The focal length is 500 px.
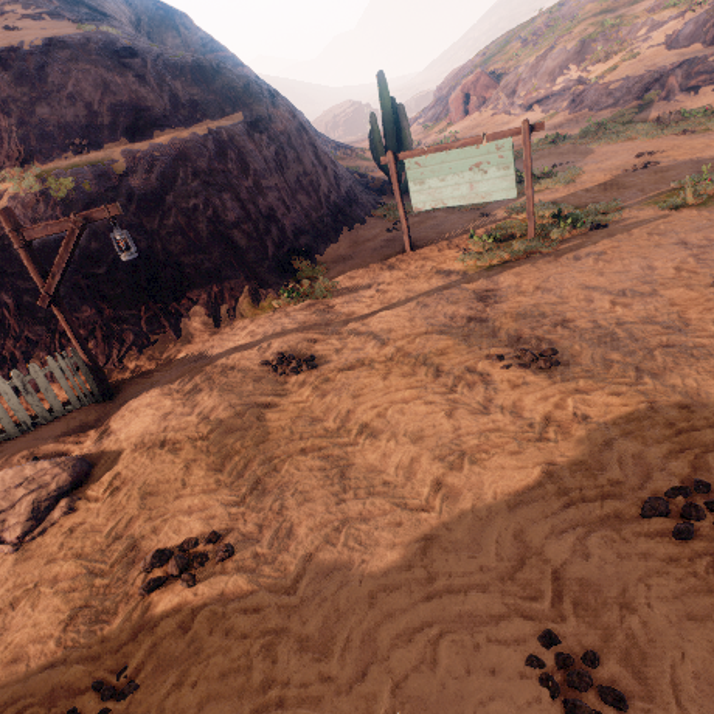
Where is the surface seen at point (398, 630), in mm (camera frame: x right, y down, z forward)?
(287, 1939, 3370)

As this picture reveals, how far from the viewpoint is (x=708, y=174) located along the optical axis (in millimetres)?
11141

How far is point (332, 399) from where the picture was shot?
6.60 metres

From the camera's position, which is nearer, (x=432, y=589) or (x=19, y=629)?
(x=432, y=589)

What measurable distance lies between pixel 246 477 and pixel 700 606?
4156 millimetres

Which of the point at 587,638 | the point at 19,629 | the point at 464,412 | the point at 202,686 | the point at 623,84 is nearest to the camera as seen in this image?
the point at 587,638

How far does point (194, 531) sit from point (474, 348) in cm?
433

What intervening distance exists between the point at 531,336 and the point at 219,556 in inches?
194

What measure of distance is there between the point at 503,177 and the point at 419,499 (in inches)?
322

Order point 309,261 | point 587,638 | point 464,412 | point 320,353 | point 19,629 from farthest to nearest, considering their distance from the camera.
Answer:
point 309,261 → point 320,353 → point 464,412 → point 19,629 → point 587,638

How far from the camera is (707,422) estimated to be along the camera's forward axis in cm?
464

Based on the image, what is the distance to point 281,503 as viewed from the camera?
488 centimetres

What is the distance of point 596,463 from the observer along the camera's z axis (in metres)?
4.46

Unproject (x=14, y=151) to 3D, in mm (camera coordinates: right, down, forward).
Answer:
(-8369, -4974, 12275)

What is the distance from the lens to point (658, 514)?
376 cm

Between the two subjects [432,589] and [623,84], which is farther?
[623,84]

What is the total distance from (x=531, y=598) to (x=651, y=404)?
2695mm

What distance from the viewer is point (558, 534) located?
151 inches

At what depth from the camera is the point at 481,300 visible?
340 inches

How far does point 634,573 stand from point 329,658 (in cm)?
219

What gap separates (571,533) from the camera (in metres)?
3.79

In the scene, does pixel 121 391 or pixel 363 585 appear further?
pixel 121 391

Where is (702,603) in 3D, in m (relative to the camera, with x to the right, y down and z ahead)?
(2.19, 1.57, 3.11)
